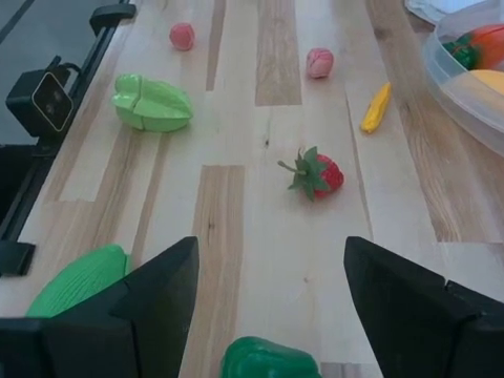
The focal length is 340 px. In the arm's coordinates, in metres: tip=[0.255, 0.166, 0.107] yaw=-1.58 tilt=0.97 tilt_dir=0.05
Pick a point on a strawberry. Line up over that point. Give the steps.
Strawberry: at (317, 177)
Where the gripper would land: (272, 337)
Offset right in the image ≈ 0.037 m
Offset up in the image ≈ 0.104 m
Image right, in the arm's axes = (cos(yaw), sin(yaw)) = (cos(-1.58), sin(-1.58)) = (-0.009, -1.000)
Image up, in the arm's axes = (-sin(yaw), cos(yaw)) = (1.000, -0.009)
Move = offset right * image right + offset up * image up = 0.037 * (-0.009, -1.000) + 0.104 * (1.000, -0.009) = (0.104, -0.038) m
Goal = tip + move = (0.255, 0.166) + (0.104, -0.038) = (0.359, 0.128) m
Length of the move = sqrt(0.104^2 + (-0.038)^2) = 0.111 m
Lined up before moving (within 0.02 m)? 0.111 >= 0.02, so no
